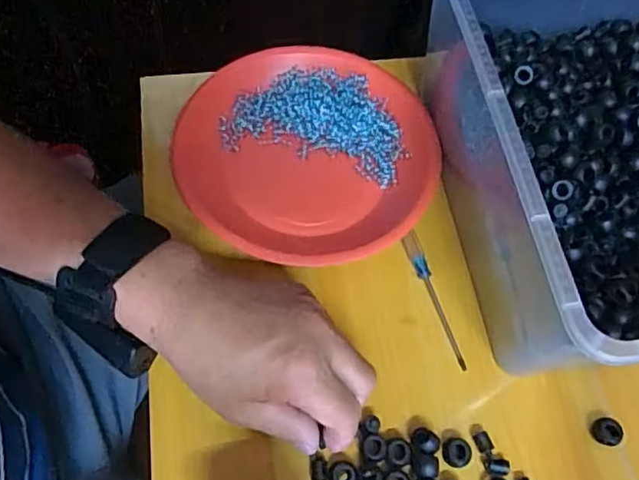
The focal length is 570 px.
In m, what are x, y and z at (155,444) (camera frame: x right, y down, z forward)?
(-0.103, 0.128, 0.350)

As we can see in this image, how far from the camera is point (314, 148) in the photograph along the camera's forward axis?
45.7 centimetres

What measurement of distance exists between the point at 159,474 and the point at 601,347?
260 mm

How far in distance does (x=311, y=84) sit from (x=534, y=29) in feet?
0.592

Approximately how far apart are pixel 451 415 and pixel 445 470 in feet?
0.121

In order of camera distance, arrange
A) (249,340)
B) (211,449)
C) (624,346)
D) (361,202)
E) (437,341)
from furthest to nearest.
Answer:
(361,202)
(437,341)
(211,449)
(249,340)
(624,346)

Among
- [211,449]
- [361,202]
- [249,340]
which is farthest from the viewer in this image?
[361,202]

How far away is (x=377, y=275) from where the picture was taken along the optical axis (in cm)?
40.0

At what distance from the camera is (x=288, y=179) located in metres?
0.449

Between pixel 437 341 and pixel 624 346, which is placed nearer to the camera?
pixel 624 346

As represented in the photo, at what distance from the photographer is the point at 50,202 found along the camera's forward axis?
0.313 meters

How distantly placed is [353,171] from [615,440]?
25.8 centimetres

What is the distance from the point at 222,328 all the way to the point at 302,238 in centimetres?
13.5

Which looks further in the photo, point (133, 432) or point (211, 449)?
point (133, 432)

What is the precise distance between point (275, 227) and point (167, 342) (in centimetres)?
14.5

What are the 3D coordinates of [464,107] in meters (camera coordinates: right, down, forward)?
(0.114, -0.104, 0.455)

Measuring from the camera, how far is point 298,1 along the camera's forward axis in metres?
0.634

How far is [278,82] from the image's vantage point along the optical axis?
18.52 inches

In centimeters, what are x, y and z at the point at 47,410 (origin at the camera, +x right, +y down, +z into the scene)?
(-20.2, 12.6, 41.2)

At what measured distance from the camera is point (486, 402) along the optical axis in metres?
0.386

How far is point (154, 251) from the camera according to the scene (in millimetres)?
322

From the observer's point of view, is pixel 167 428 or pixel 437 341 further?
pixel 437 341

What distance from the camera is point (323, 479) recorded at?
1.139 ft
